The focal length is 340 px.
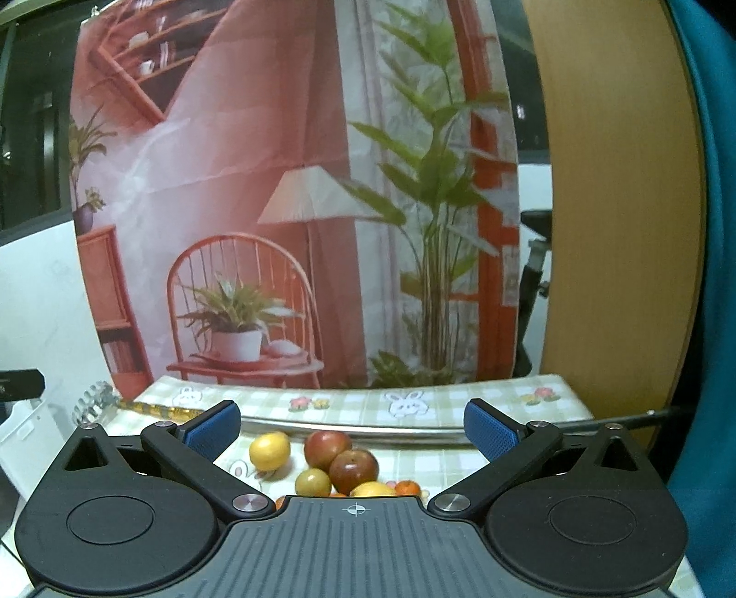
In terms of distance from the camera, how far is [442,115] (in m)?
0.648

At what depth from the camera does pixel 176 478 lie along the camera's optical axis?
0.219ft

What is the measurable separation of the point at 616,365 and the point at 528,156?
98.3 cm

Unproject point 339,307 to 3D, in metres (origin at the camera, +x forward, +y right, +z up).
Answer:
(0.819, -0.034, 0.033)

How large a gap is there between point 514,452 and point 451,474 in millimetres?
406

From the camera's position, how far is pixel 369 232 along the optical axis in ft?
2.464

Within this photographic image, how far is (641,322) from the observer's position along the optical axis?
0.433 metres

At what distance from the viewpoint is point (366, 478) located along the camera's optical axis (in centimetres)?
39.0

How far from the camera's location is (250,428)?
0.547 metres

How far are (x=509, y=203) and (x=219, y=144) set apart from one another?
2.271 ft

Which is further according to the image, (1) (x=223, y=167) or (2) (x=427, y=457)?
(1) (x=223, y=167)

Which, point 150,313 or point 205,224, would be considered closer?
point 205,224

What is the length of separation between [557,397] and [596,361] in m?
0.106

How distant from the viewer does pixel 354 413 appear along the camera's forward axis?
0.594m

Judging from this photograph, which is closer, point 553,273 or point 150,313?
point 553,273

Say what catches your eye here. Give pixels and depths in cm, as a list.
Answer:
- yellow lemon [269,451]: 44.7 cm
- small green-yellow fruit [313,482]: 38.5 cm
- metal rod [368,430]: 50.1 cm
- checked tablecloth [414,460]: 46.4 cm
- wooden panel [621,230]: 43.2 cm

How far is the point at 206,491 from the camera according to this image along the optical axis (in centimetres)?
5.9

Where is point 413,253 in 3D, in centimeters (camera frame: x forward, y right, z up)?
(76.1, 13.5, 15.5)
